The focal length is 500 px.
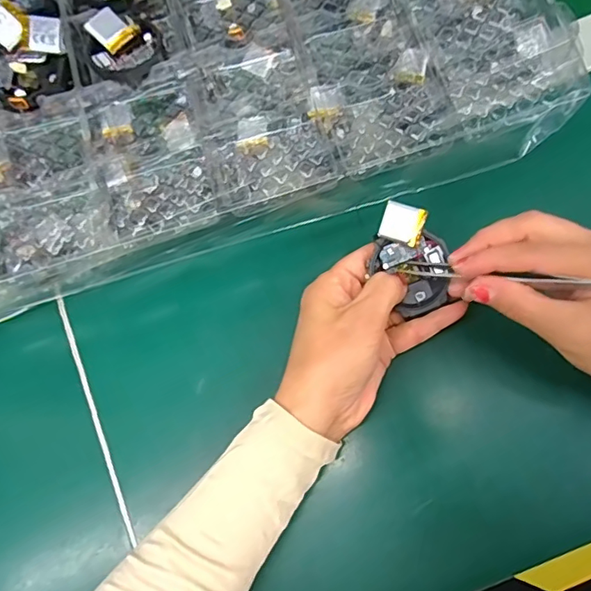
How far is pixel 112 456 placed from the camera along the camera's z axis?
322 millimetres

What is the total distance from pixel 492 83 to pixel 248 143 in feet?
0.49

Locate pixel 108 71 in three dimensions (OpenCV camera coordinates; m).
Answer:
(-0.116, -0.139, 0.354)

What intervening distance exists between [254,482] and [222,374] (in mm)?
92

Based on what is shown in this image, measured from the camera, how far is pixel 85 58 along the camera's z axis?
358 millimetres

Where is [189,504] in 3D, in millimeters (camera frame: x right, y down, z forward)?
(-53, 108, 256)

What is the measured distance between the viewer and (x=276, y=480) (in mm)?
254

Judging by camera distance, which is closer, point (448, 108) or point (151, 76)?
point (448, 108)

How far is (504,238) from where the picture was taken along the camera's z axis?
253 millimetres

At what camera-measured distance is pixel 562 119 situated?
0.934ft

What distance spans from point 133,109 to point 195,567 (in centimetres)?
27.8

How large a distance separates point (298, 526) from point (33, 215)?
246 millimetres

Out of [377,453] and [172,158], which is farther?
[172,158]

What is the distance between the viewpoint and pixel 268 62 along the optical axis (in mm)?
344

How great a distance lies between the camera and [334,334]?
0.853 ft

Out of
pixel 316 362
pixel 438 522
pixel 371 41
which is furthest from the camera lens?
pixel 371 41

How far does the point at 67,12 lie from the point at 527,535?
0.44 m

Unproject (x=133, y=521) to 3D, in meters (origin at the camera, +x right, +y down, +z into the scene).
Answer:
(-0.097, 0.139, 0.307)

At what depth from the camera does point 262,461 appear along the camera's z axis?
254 mm

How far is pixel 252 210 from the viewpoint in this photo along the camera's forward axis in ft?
0.98

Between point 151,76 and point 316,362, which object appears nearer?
point 316,362

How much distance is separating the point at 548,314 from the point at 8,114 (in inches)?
13.99

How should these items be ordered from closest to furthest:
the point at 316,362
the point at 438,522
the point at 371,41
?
the point at 316,362 < the point at 438,522 < the point at 371,41
